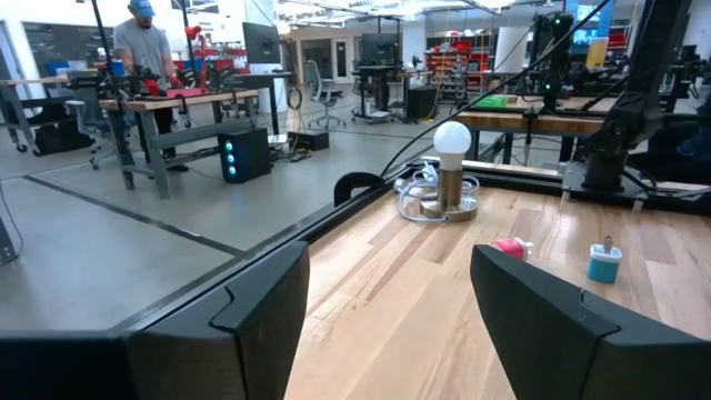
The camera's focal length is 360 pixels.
Query: Depth to point <670, 201>, please. [feet] Roughly is fine.
Result: 2
Query: is point <664, 246> closer than 0.8 feet to the camera
Write 1 for yes and 0 for no.
Result: 0
Query: Does the camera see point <372, 368> at a greater distance than point <553, 122>? Write 1 for yes and 0 for no.
Result: 0
Query: How far from the camera would you say point <349, 27> is in feet? Roughly is fine.
Result: 16
Query: From where the camera is, is point <111, 160> the more distant one compared to point <181, 96>? Write 1 for yes and 0 for no.
Result: 1
Query: Checking: how far is point <664, 246> from point <349, 27> in feet? Roughly is fine.
Result: 17
Query: I'd like to know the distance between point <111, 160> and point <670, 201>. [feet] Roughly is fine.
Result: 16
